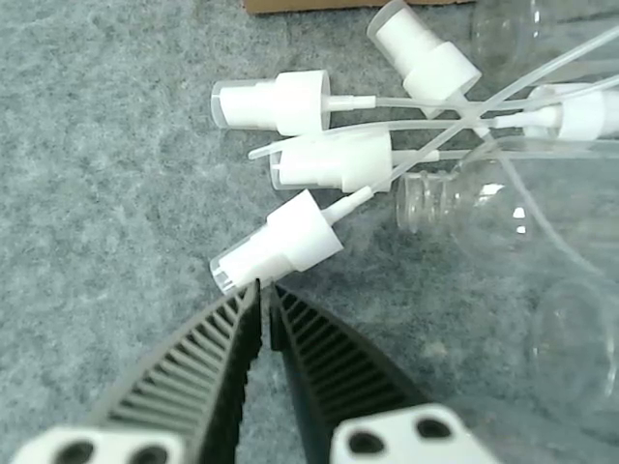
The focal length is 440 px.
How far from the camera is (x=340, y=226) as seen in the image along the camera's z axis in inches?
5.89

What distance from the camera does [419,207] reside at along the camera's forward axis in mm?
143

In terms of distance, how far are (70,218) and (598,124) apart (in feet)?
0.598

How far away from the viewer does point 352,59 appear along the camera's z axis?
0.510 feet

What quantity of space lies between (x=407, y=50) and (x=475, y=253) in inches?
2.92

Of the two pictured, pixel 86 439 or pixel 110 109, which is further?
pixel 110 109

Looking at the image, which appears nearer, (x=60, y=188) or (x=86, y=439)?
(x=86, y=439)

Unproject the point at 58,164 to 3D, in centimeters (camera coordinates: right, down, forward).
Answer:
(-9.1, -2.6, 15.9)

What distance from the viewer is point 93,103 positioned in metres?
0.162

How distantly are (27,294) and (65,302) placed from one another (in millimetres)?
14

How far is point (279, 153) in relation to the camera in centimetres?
14.6

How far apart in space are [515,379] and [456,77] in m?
0.100

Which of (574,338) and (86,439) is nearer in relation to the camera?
(86,439)

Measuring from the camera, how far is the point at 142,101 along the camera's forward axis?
15.9 cm

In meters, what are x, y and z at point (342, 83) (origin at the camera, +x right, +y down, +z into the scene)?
(0.012, -0.054, 0.154)

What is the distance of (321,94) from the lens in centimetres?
14.0

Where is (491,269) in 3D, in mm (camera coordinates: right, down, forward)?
(60, 11, 144)

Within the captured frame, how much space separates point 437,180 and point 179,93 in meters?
0.096

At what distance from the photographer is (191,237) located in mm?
151

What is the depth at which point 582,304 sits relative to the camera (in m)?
0.138

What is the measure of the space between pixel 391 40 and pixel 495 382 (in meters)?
0.121
